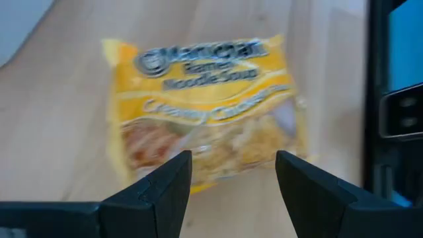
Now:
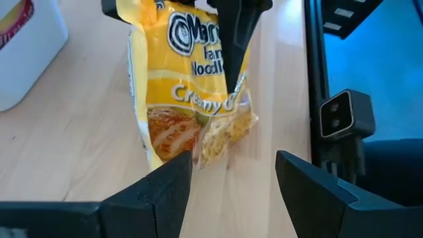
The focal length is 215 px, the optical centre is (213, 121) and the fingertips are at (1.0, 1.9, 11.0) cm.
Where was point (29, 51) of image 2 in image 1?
out of view
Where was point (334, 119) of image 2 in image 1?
[406, 117]
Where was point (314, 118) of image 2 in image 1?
[370, 111]
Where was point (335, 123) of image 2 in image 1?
[407, 122]
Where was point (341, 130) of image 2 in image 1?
[416, 133]
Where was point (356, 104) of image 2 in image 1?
out of view
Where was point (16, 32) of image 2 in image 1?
out of view
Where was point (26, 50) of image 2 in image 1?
out of view
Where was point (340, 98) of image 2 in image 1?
[415, 92]
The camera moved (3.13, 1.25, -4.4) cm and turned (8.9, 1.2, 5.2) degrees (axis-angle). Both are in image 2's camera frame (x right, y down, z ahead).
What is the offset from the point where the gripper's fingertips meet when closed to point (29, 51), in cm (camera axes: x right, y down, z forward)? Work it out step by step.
In image 1: out of view, so can't triangulate
Depth ~ 19.7 cm
Right of the camera ~ -17.1 cm
Down from the camera ~ -6.5 cm
From the fingertips = (right, down, depth) - fingertips = (-17.1, -6.5, 19.7) - (1.0, 1.9, 11.0) = (-18.1, -8.4, 8.7) cm
If I closed now, would that point be between the fingertips? no
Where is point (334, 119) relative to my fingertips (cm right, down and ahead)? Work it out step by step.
In image 1: (406, 117)
Lens distortion: small
With the camera's turn undone = (406, 117) rotated by (-8.9, -1.2, -5.2) degrees = (399, 133)
Shift in x = 399 - 334 = 65 px
Pixels from centre = 399 - 213 = 186 px
Depth = (focal length * move right - pixels from centre * move ahead) / shift = (215 * 3.13 - 186 * (-4.4)) / 65 = (672.95 - (-818.4)) / 65 = 1491.35 / 65 = 22.9 cm
Right of the camera ~ 13.1 cm
Down from the camera ~ -0.2 cm
From the fingertips = (right, down, depth) - fingertips = (13.1, -0.2, 22.9) - (1.0, 1.9, 11.0) = (12.1, -2.1, 11.9) cm
If I closed now, would that point be between the fingertips? no
